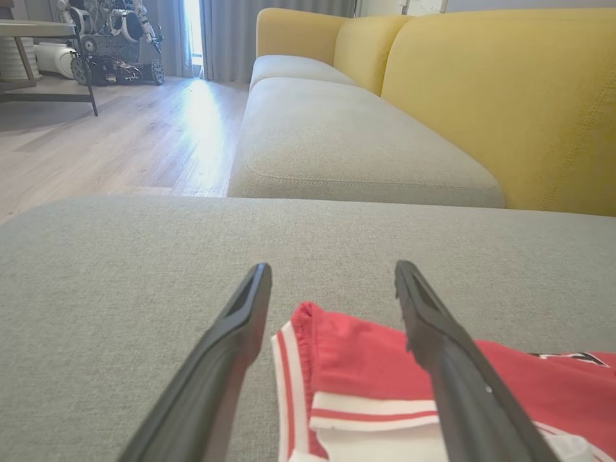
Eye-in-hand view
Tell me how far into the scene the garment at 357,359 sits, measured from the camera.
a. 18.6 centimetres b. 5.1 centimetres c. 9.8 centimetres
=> a
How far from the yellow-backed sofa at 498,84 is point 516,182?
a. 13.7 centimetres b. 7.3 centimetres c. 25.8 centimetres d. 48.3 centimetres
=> c
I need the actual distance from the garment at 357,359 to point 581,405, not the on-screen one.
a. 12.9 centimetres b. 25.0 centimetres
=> a
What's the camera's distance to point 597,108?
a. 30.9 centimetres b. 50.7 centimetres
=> b
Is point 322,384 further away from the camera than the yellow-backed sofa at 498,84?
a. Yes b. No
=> b
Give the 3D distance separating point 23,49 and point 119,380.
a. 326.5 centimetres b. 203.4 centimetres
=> a
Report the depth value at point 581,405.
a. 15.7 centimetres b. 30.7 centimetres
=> a
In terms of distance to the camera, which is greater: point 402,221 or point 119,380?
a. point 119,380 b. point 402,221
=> b
